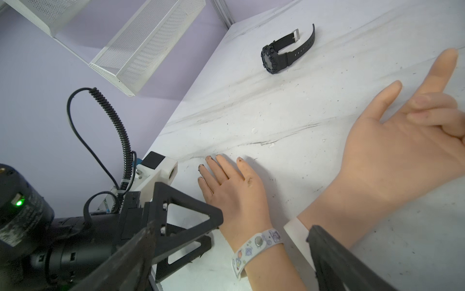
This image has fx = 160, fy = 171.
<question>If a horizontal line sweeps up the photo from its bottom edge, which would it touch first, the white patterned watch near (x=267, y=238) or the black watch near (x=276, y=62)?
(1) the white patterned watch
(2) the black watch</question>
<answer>(1) the white patterned watch</answer>
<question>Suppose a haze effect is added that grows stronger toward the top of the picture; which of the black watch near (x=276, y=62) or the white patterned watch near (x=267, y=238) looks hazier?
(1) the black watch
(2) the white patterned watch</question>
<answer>(1) the black watch</answer>
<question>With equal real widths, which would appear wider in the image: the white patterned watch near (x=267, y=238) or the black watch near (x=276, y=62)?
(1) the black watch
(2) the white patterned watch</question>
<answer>(2) the white patterned watch</answer>
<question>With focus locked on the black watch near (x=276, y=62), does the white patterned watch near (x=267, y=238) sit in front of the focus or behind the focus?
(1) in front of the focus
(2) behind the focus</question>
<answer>(1) in front of the focus</answer>
